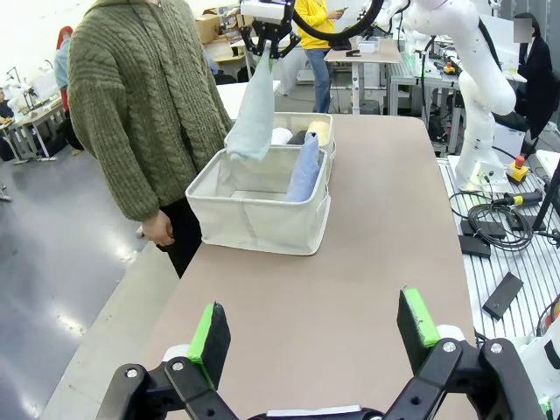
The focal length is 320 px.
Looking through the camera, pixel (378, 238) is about 68.1 centimetres away.
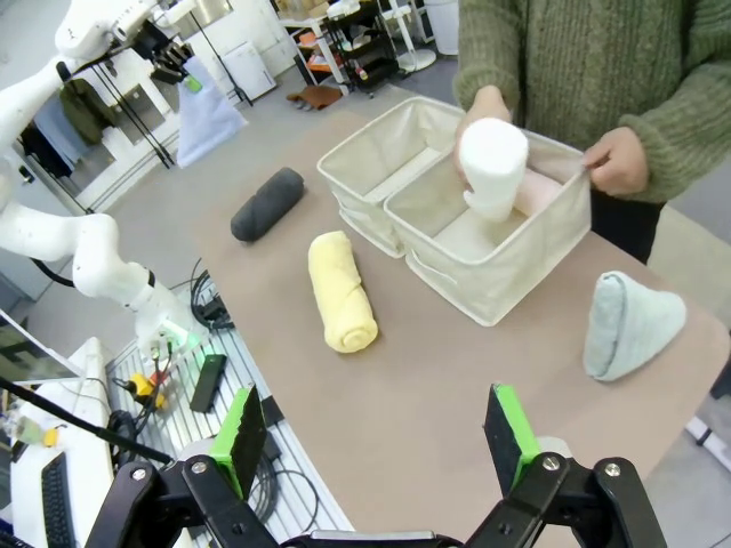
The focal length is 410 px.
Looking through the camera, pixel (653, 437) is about 42.5 centimetres away.
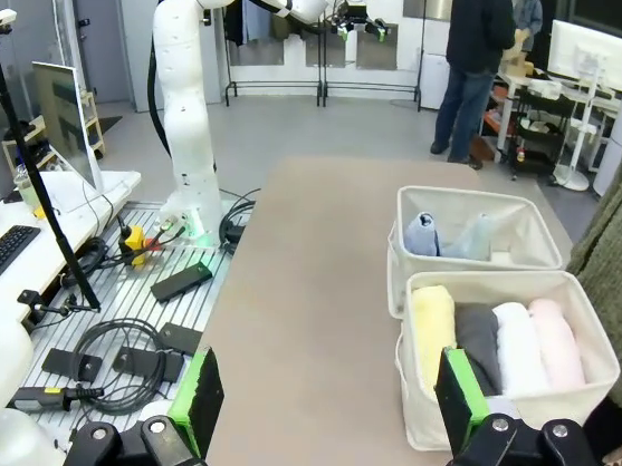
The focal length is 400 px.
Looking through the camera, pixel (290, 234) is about 88.1 centimetres away.
